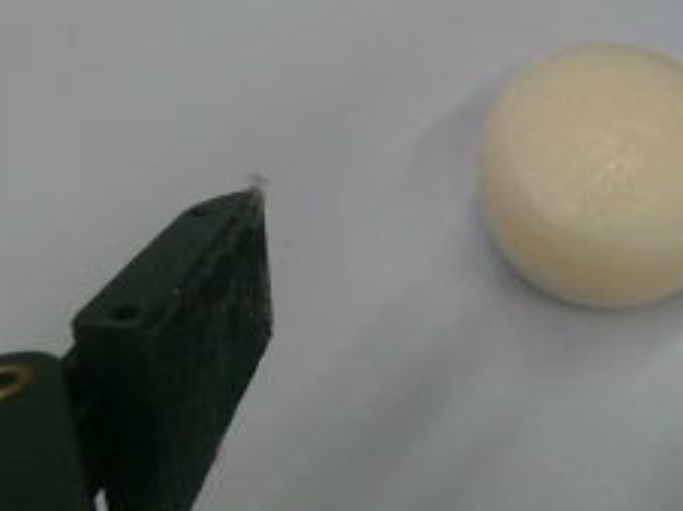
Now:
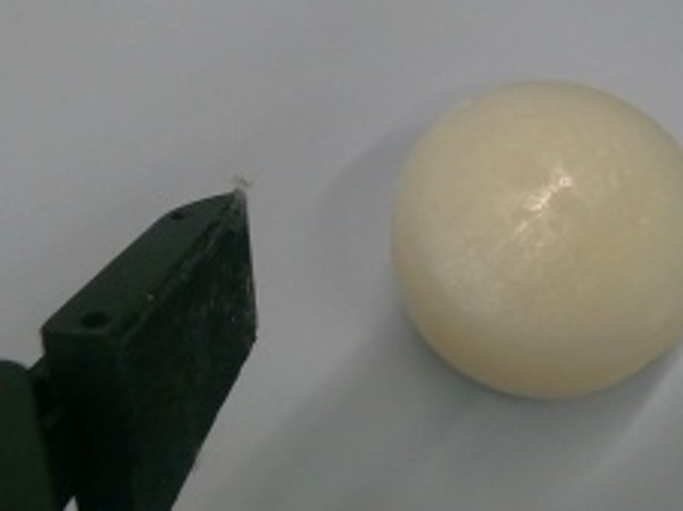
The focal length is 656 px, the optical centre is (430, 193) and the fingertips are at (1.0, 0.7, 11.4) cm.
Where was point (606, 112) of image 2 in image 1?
[660, 65]
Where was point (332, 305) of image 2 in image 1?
[416, 235]
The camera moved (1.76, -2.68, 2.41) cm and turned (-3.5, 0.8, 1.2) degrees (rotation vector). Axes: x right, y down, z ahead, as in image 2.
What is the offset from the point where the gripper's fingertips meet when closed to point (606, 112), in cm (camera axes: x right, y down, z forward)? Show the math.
In image 1: (660, 65)
Lens distortion: small
With the camera's turn undone = (660, 65) rotated by (3.5, -0.8, -1.2) degrees = (650, 19)
Parallax in y = 19 - 112 = -93 px
Pixels from centre = 19 - 193 = -174 px
Depth = (focal length * move down - pixels from centre * move ahead) / parallax = (656 * (-2.68) - (-174) * 2.41) / (-93) = (-1758.08 - (-419.34)) / (-93) = -1338.74 / (-93) = 14.4 cm
Right of the camera = (x - centre x) * depth / focal length = (606 - 430) * 14.4 / 656 = 3.9 cm
Down from the camera = (y - centre y) * depth / focal length = (112 - 193) * 14.4 / 656 = -1.8 cm
From the fingertips = (right, down, depth) - fingertips = (3.9, -1.8, 14.4) - (1.0, 0.7, 11.4) = (2.9, -2.5, 3.0) cm
Is that point where the fingertips would close? no
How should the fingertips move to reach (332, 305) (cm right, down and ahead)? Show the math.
In image 1: (416, 235)
Lens distortion: small
With the camera's turn undone = (416, 235) rotated by (3.5, -0.8, -1.2) degrees = (407, 195)
Parallax in y = 195 - 305 = -110 px
Pixels from centre = 195 - 193 = 2 px
Depth = (focal length * move down - pixels from centre * move ahead) / parallax = (656 * (-2.68) - 2 * 2.41) / (-110) = (-1758.08 - 4.82) / (-110) = -1762.9 / (-110) = 16.0 cm
Right of the camera = (x - centre x) * depth / focal length = (332 - 430) * 16.0 / 656 = -2.4 cm
Down from the camera = (y - centre y) * depth / focal length = (305 - 193) * 16.0 / 656 = 2.7 cm
From the fingertips = (right, down, depth) - fingertips = (-2.4, 2.7, 16.0) - (1.0, 0.7, 11.4) = (-3.4, 2.0, 4.6) cm
Is that point where the fingertips would close? no
